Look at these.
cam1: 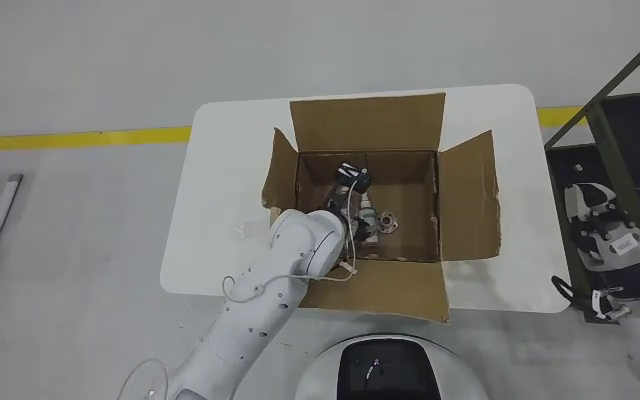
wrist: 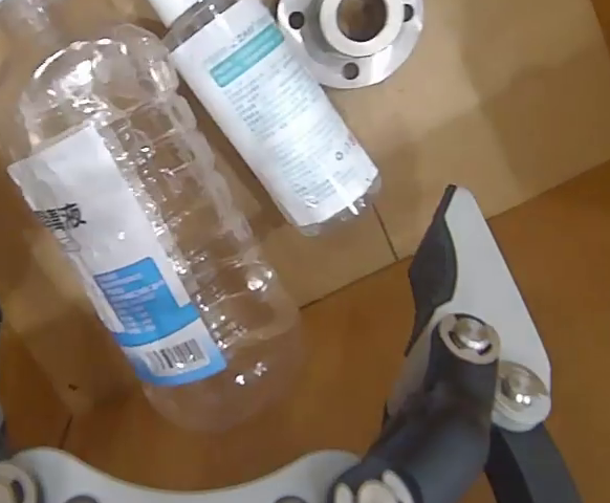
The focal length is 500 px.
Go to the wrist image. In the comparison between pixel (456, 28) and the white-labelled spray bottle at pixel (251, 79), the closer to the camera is the white-labelled spray bottle at pixel (251, 79).
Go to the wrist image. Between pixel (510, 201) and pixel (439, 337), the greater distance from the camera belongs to pixel (510, 201).
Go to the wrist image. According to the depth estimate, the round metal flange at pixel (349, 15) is 0.194 m from the camera.
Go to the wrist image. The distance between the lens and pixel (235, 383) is 0.176 m.
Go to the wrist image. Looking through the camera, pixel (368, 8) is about 0.188 m away.
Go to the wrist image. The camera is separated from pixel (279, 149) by 0.179 m.
